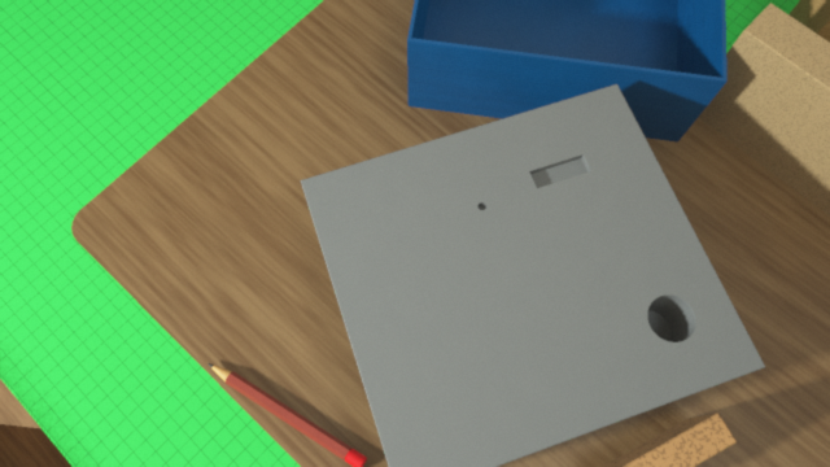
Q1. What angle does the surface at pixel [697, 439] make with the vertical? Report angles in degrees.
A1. 90°

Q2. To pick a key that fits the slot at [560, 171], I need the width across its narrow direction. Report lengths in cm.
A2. 1.2 centimeters

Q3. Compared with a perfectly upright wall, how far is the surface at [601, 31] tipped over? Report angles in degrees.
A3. 90°

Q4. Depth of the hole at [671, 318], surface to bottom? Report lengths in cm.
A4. 3.6 centimeters

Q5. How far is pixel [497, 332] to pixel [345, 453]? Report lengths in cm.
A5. 12.6 centimeters

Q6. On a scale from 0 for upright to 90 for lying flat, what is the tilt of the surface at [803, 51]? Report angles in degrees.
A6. 90°

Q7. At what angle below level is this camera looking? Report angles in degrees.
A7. 70°

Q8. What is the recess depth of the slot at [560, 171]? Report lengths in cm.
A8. 0.5 centimeters

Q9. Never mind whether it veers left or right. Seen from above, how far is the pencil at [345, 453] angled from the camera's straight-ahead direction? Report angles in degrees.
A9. 59°

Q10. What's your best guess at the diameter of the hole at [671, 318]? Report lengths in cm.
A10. 2.6 centimeters

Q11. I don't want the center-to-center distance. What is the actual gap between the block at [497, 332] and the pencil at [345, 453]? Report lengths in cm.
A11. 1.4 centimeters

